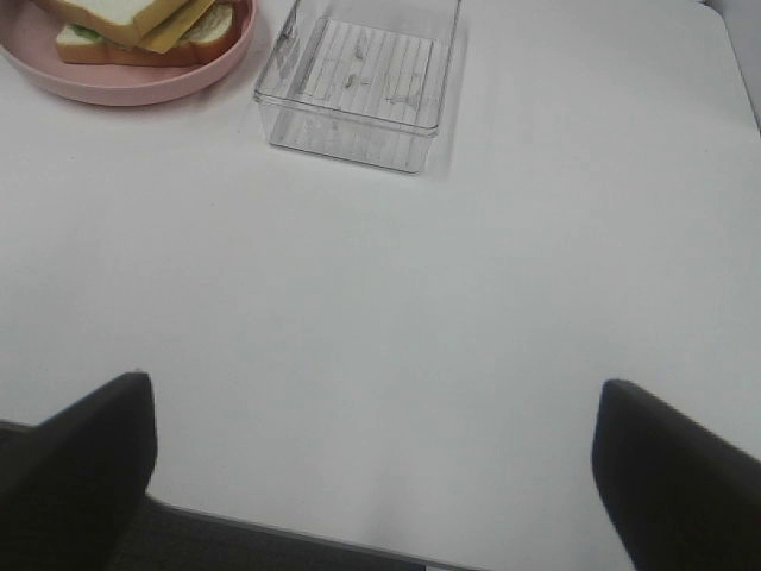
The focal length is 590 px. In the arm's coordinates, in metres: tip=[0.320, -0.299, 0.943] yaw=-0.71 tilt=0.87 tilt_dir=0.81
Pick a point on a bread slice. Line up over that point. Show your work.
Bread slice: at (209, 38)
Where the gripper would land: (349, 525)
Gap right in the image ≈ -0.115 m
Gap up in the image ≈ 0.355 m
Image right, in the arm's axes = (cos(yaw), sin(yaw)) = (cos(-0.71), sin(-0.71)) = (0.758, -0.652)
Image up, in the arm's axes = (-sin(yaw), cos(yaw)) = (0.652, 0.758)
Move = gap right · image right + gap up · image up = -0.115 · (0.758, -0.652) + 0.355 · (0.652, 0.758) = (0.144, 0.344) m
Goal = tip + move = (0.320, -0.299) + (0.144, 0.344) = (0.464, 0.045) m
Length of the move = √(0.144² + 0.344²) = 0.373 m
Lined up to begin with (within 0.02 m)? 0.373 ≥ 0.02, so no
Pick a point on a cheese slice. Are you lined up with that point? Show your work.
Cheese slice: at (159, 41)
Where the gripper would land: (349, 525)
Gap right in the image ≈ -0.150 m
Gap up in the image ≈ 0.343 m
Image right, in the arm's axes = (cos(yaw), sin(yaw)) = (cos(-0.71), sin(-0.71)) = (0.758, -0.652)
Image up, in the arm's axes = (-sin(yaw), cos(yaw)) = (0.652, 0.758)
Move = gap right · image right + gap up · image up = -0.150 · (0.758, -0.652) + 0.343 · (0.652, 0.758) = (0.110, 0.358) m
Goal = tip + move = (0.320, -0.299) + (0.110, 0.358) = (0.430, 0.059) m
Length of the move = √(0.110² + 0.358²) = 0.375 m
Lined up (within 0.02 m)? 0.375 ≥ 0.02, so no
